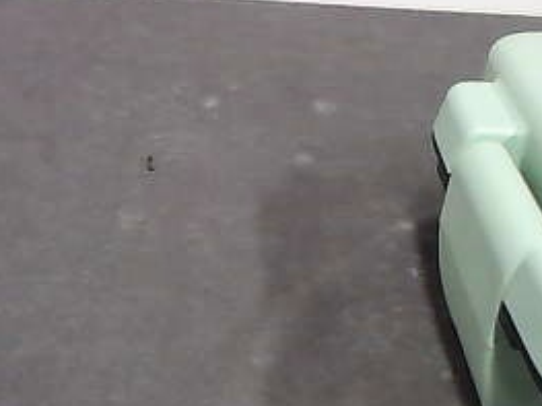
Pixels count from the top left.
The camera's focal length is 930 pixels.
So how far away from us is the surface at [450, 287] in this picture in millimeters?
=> 335 millimetres
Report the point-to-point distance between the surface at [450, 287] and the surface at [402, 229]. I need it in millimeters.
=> 85 millimetres
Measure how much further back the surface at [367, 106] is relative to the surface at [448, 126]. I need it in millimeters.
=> 186 millimetres
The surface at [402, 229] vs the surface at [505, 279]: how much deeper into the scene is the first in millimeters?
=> 150 millimetres
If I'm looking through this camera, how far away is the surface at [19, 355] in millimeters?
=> 325 millimetres
